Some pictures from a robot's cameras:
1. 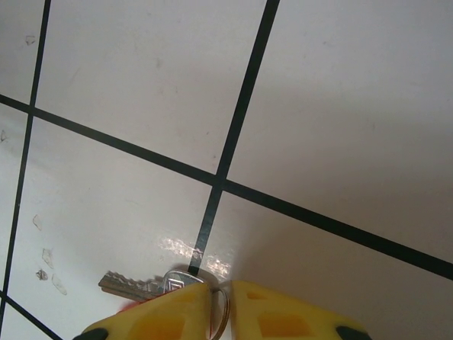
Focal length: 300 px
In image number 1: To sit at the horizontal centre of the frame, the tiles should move right.
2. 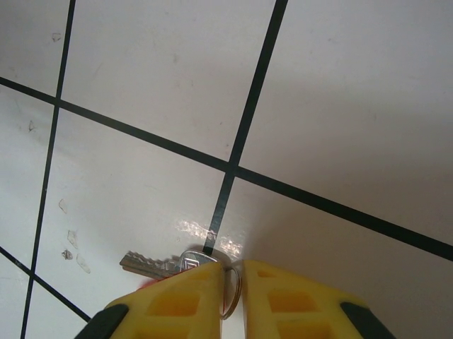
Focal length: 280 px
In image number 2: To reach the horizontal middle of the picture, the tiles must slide right.
